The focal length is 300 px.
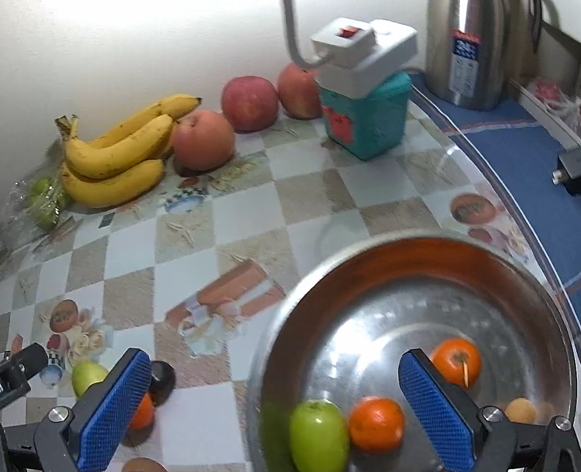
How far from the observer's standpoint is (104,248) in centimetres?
29.1

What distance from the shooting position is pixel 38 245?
330 millimetres

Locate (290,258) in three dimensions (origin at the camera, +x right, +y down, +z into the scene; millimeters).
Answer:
(0, 19, 245)

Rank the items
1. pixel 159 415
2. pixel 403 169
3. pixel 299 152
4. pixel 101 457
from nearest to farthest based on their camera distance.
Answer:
pixel 101 457 < pixel 159 415 < pixel 403 169 < pixel 299 152

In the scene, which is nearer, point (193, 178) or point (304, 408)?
point (304, 408)

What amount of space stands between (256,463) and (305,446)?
3.1cm

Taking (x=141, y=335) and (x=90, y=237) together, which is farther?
(x=90, y=237)

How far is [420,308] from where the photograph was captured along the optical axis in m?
0.204

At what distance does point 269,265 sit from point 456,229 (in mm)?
170

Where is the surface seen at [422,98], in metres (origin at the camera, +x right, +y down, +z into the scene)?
(0.192, -0.204, 0.370)

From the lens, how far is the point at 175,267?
0.853ft

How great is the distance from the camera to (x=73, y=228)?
328mm

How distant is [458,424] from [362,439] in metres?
0.099

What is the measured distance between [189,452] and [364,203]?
0.837 ft

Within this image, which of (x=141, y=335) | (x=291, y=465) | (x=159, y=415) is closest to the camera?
(x=291, y=465)

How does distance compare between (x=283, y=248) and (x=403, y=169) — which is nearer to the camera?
(x=283, y=248)

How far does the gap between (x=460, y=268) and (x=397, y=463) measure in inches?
5.80

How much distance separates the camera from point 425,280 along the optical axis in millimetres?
210

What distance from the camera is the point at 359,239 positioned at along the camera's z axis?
9.67 inches

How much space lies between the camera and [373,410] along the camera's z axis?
0.471ft

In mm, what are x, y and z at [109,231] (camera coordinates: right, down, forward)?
(-213, -10, 304)

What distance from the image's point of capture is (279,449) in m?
0.145

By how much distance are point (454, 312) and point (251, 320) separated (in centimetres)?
15.8
